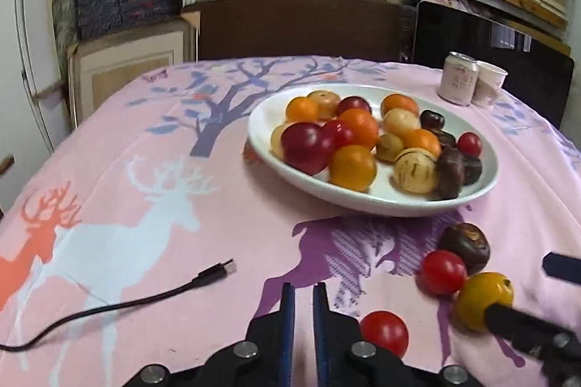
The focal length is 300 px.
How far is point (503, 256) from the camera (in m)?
0.202
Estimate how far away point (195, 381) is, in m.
0.065
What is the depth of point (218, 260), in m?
0.194
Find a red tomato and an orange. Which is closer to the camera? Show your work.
Red tomato: at (382, 329), depth: about 13.3 cm
Orange: at (363, 125), depth: about 25.4 cm
Compare the depths: 13.3 < 25.4
Closer: red tomato
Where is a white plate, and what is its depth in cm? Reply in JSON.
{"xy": [382, 199], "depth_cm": 18.7}
